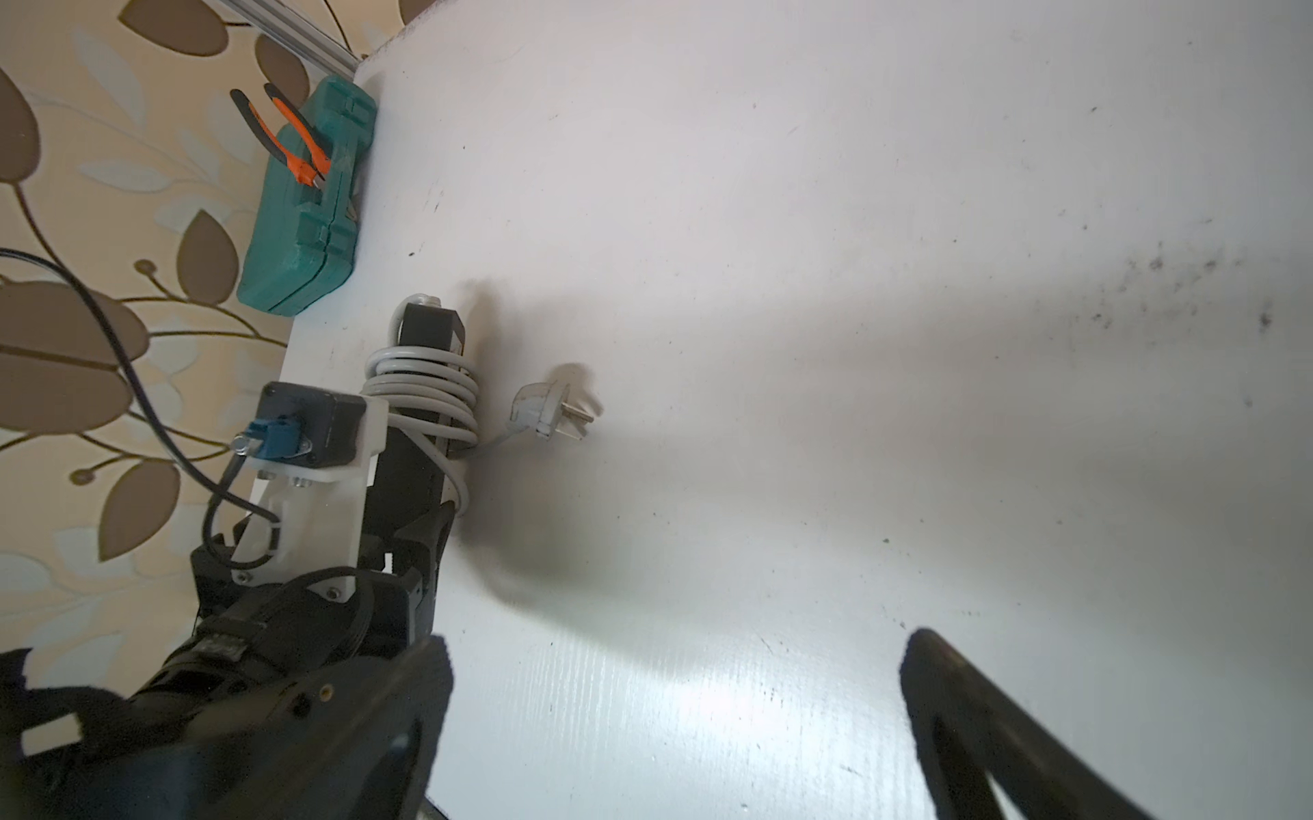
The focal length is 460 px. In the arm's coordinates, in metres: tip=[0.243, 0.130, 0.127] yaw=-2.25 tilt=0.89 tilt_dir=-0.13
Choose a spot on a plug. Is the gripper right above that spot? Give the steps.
Plug: at (544, 407)
Where the gripper would land: (821, 600)
Error right in the image ≈ -0.149 m
Error up in the image ≈ 0.092 m
Image right, in the arm's axes = (cos(yaw), sin(yaw)) = (cos(-2.25), sin(-2.25)) = (-0.628, -0.778)
Image up, in the arm's axes = (-sin(yaw), cos(yaw)) = (0.778, -0.628)
Move = error right · image right + error up · image up = -0.149 · (-0.628, -0.778) + 0.092 · (0.778, -0.628) = (0.165, 0.058) m
New position = tip + move = (0.243, 0.130) + (0.165, 0.058) = (0.408, 0.188) m
Distance to move = √(0.165² + 0.058²) = 0.175 m
Lined up (within 0.02 m)? 0.175 ≥ 0.02, so no
